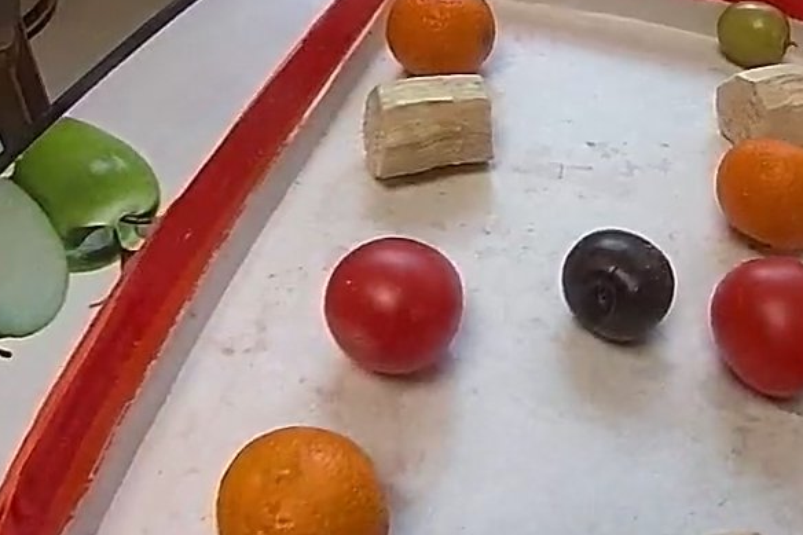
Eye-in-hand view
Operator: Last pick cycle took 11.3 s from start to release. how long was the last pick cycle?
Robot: The last pick cycle took 11.3 s.
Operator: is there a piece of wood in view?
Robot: Yes, there is.
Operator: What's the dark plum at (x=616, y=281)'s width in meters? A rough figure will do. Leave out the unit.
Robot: 0.03
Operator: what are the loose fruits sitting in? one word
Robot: Tray
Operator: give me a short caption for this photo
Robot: Oranges, round red items and a dark plum-like fruit are spread out near two wooden blocks.
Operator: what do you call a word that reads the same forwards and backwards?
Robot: A palindrome
